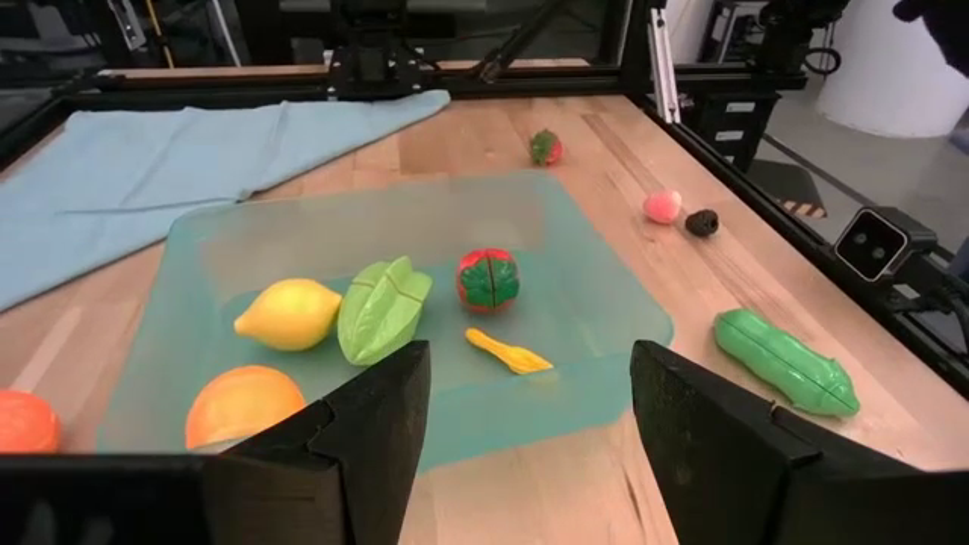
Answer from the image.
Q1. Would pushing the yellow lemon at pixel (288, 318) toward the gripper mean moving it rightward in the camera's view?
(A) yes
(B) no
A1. A

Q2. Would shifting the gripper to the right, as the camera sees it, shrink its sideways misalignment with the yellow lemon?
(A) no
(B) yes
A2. A

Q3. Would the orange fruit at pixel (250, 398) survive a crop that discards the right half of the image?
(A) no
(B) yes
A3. B

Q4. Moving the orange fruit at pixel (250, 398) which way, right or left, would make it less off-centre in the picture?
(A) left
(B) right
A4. B

